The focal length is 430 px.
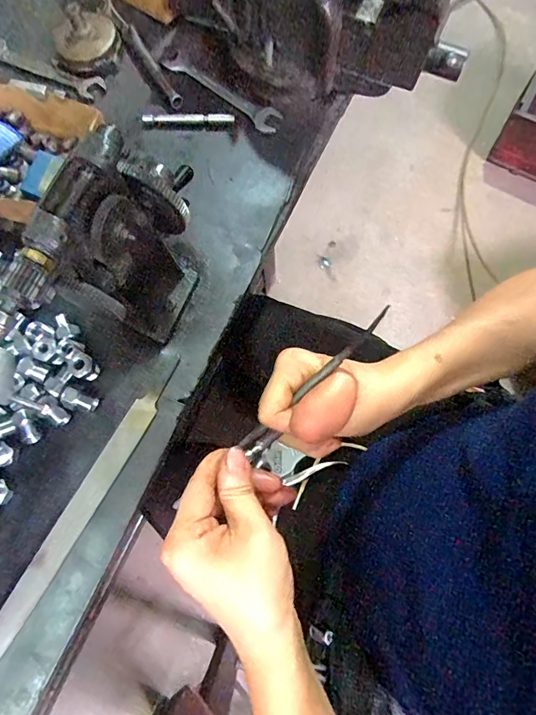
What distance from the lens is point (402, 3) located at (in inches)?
15.43

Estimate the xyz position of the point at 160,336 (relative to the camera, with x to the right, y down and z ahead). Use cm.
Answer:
(-10.7, -2.1, 42.6)

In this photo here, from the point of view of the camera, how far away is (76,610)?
36.6 centimetres

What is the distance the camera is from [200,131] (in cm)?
49.8

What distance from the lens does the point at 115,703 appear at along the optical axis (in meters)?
0.837

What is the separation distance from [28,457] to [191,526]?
23.3cm

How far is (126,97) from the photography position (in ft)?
1.702

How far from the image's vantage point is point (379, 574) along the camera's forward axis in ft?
1.435

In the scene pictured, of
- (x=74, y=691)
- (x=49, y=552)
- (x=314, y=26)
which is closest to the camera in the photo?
(x=49, y=552)

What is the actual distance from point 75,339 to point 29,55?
15.36 inches

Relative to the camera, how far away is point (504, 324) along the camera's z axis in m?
0.317

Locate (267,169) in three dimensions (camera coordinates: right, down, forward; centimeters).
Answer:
(-0.1, -21.6, 49.2)

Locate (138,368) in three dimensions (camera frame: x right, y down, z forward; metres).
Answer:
(-0.128, 0.010, 0.420)

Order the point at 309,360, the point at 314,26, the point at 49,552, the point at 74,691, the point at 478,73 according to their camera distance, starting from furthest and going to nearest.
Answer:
the point at 478,73 > the point at 74,691 > the point at 314,26 > the point at 49,552 > the point at 309,360

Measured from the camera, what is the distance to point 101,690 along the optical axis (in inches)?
32.65

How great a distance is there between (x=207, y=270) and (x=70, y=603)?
335 mm

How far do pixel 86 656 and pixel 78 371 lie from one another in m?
0.740

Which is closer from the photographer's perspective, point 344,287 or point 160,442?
point 160,442

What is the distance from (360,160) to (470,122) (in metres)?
0.363

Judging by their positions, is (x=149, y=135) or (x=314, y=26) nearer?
(x=314, y=26)

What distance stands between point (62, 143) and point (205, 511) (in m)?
0.447

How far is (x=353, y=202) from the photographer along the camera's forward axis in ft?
3.797
